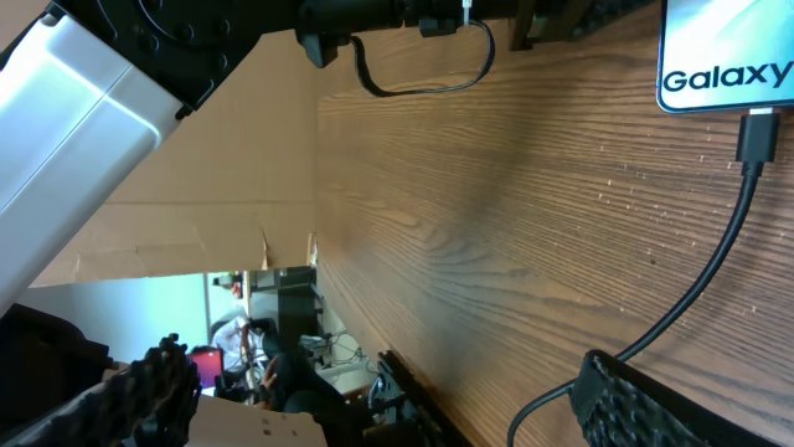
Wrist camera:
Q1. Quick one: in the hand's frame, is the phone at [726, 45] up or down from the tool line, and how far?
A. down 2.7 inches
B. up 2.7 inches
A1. B

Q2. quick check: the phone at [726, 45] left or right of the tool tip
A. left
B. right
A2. B

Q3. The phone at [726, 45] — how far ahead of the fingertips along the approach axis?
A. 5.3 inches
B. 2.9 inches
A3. A

